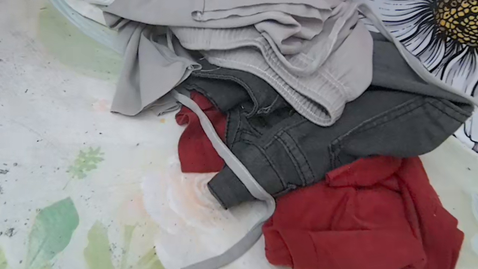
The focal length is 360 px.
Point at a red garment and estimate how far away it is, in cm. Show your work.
Pixel: (358, 223)
Opposite edges: (281, 197), (463, 239)
Span in pixels = √((463 − 281)² + (239 − 197)²) = 187 px
Physical span ≈ 15.0 cm
Depth = focal length × physical span ÷ span in pixels = 360 × 15.0 ÷ 187 = 28.9 cm
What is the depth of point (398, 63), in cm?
33.6
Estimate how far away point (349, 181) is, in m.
0.315
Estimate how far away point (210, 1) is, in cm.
35.3
